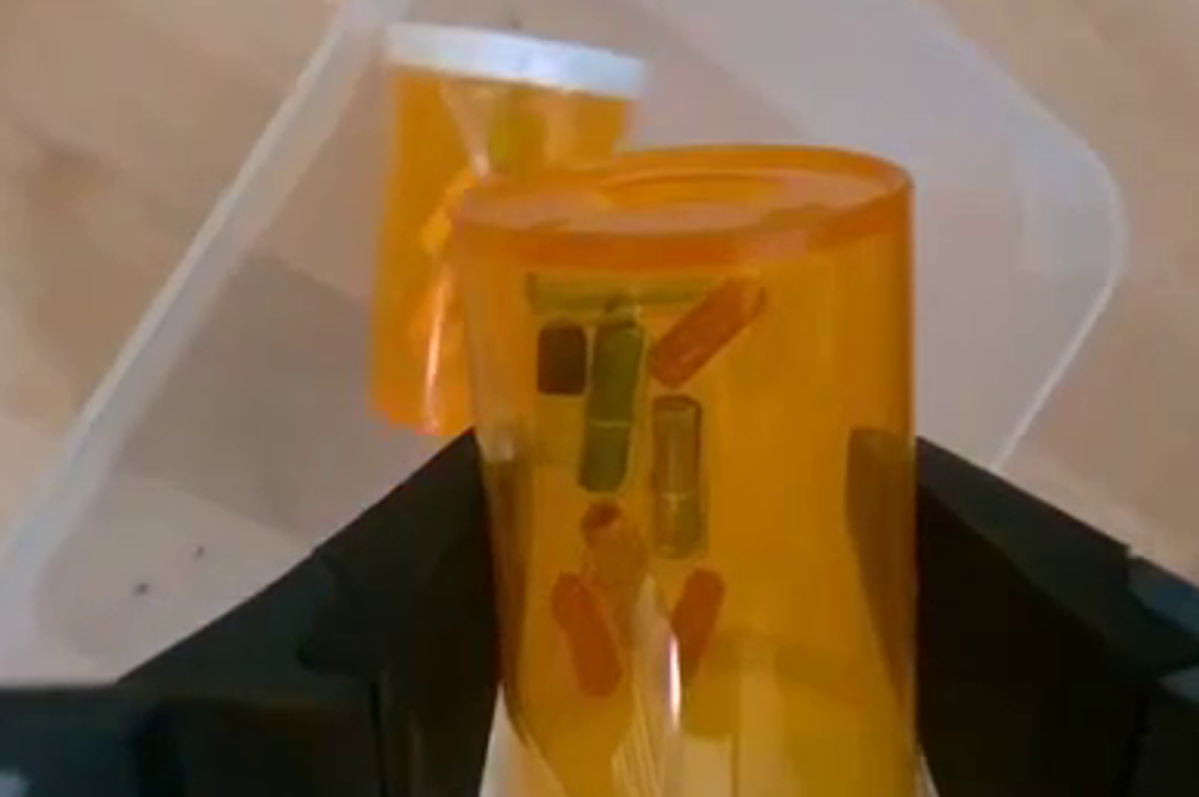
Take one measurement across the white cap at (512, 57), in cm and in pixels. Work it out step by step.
Physical size ~ 5.1 cm
Endpoints: (387, 39), (643, 77)
Size in the image = sqrt((643 - 387)**2 + (77 - 39)**2) = 259 px
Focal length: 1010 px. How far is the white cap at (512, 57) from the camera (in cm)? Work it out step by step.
Depth = focal length * physical size / size in the image = 1010 * 5.1 / 259 = 19.9 cm
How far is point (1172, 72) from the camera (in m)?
0.245
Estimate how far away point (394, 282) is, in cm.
18.7
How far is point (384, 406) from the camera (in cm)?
19.5
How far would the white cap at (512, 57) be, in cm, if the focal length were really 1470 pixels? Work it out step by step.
Depth = focal length * physical size / size in the image = 1470 * 5.1 / 259 = 28.9 cm
